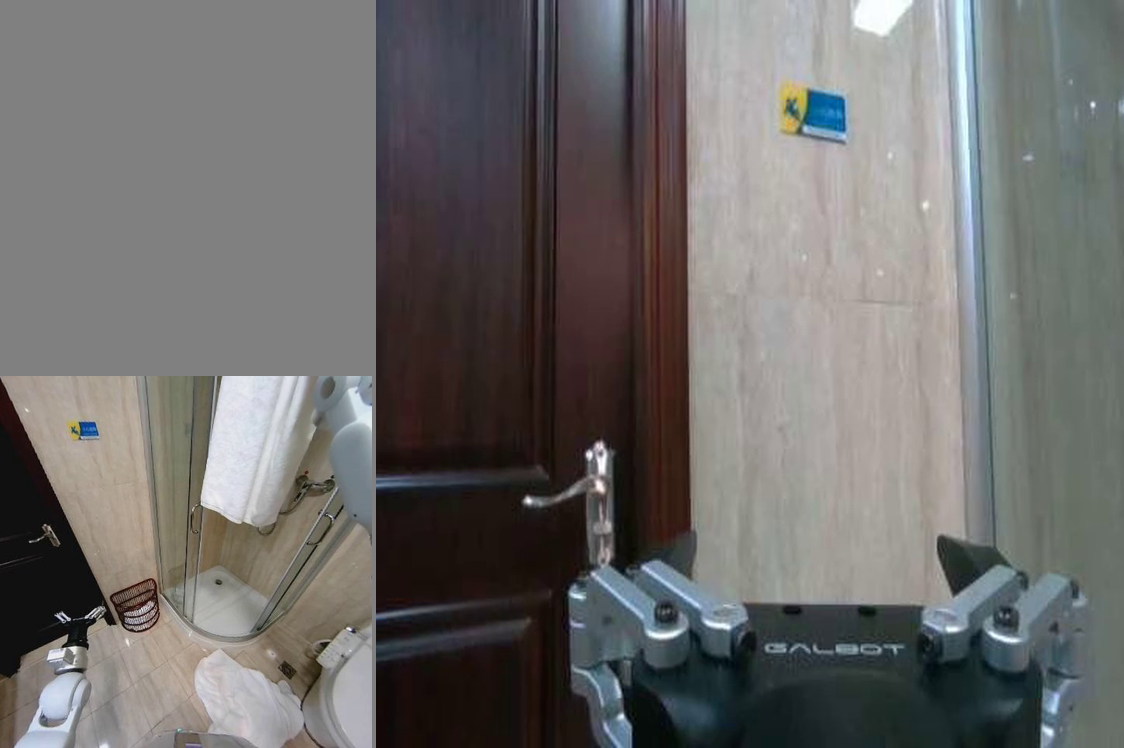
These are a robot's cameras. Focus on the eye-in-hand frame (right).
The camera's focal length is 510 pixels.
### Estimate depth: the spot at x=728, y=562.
Estimated at 76.7 cm.

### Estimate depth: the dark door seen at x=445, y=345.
Estimated at 77.3 cm.

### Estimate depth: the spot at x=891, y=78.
Estimated at 91.5 cm.

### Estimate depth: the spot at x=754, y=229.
Estimated at 81.8 cm.

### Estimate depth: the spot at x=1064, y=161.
Estimated at 74.6 cm.

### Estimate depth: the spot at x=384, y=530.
Estimated at 73.9 cm.

